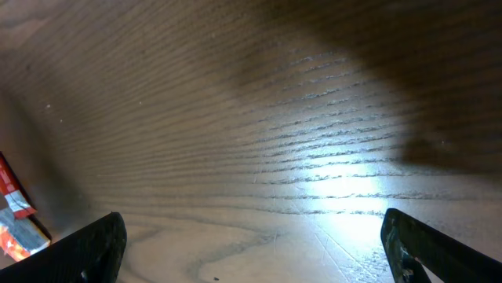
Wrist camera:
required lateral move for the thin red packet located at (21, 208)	left
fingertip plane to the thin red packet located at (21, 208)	7.1 inches
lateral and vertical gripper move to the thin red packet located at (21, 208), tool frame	11.3 inches to the left, then 5.5 inches down
